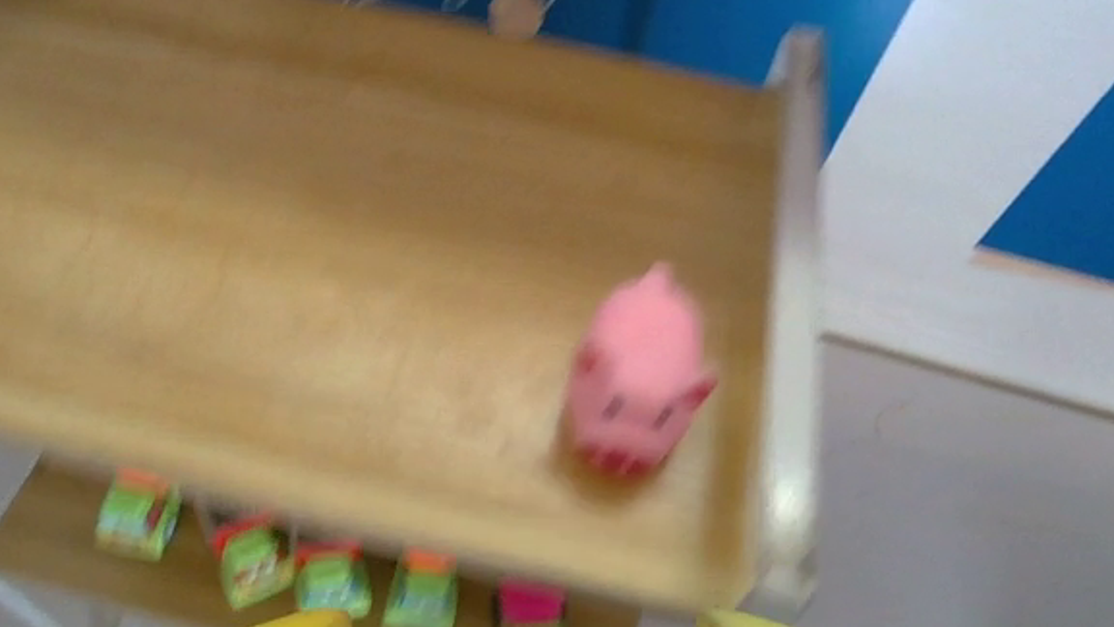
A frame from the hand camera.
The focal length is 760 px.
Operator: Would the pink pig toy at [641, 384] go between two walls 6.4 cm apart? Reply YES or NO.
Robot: YES
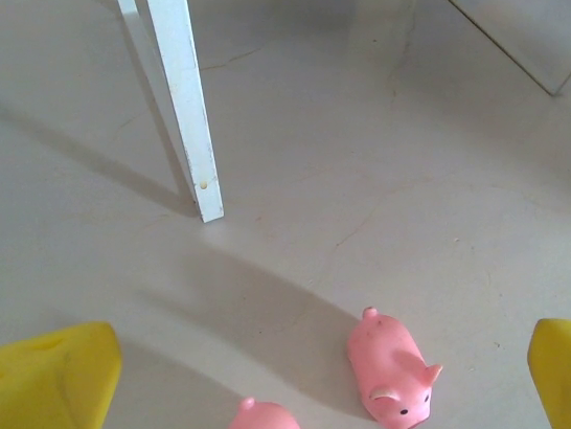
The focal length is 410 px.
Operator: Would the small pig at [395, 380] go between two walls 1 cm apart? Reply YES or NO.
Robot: NO
